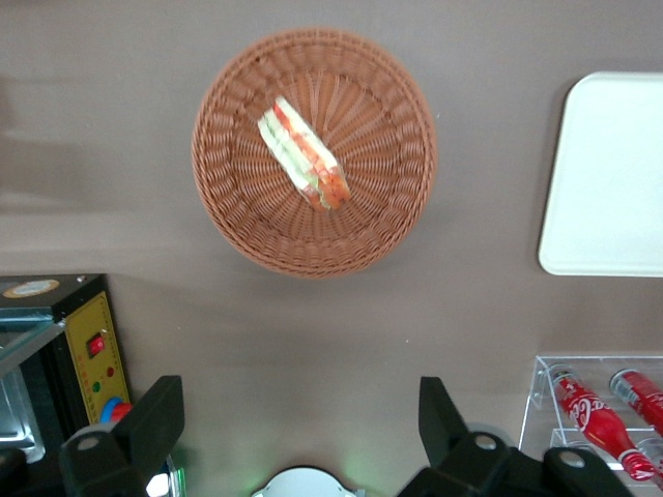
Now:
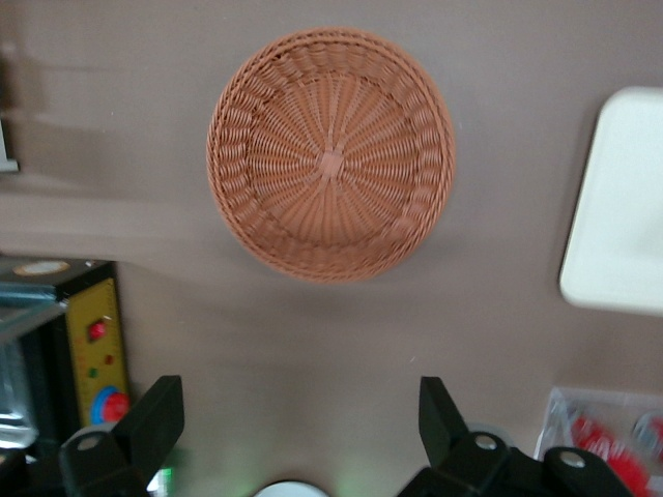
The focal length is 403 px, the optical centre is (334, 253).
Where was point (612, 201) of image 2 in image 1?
[582, 178]
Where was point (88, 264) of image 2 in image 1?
[79, 280]
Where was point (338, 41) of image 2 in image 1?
[316, 43]
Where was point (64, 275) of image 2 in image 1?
[57, 294]
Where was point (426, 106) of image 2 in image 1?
[405, 100]
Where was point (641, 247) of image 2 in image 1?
[610, 219]
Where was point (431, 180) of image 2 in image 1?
[415, 171]
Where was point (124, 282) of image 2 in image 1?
[117, 293]
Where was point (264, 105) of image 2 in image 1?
[245, 107]
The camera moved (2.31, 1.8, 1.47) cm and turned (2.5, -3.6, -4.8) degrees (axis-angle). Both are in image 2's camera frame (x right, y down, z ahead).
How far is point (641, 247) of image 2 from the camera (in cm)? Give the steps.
In image 1: (610, 219)
Lens distortion: small
With the camera's turn undone = (610, 219) rotated by (-2.5, 3.6, 4.8) degrees = (650, 261)
Disparity in y = 261 - 247 = 14 px
Pixels from centre = 261 - 253 = 8 px
Depth = (focal length · move down - pixels from centre · move ahead) / disparity = (403 · 1.8 - 8 · 1.47) / 14 = (725.4 - 11.76) / 14 = 713.64 / 14 = 51.0 cm
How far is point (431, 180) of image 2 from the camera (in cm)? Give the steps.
In image 1: (415, 171)
Lens distortion: small
With the camera's turn undone = (415, 171) rotated by (-2.5, 3.6, 4.8) degrees = (447, 196)
Disparity in x = 447 - 431 = 16 px
Pixels from centre = 447 - 334 = 113 px
Depth = (focal length · move right - pixels from centre · move ahead) / disparity = (403 · 2.31 - 113 · 1.47) / 16 = (930.93 - 166.11) / 16 = 764.82 / 16 = 47.8 cm
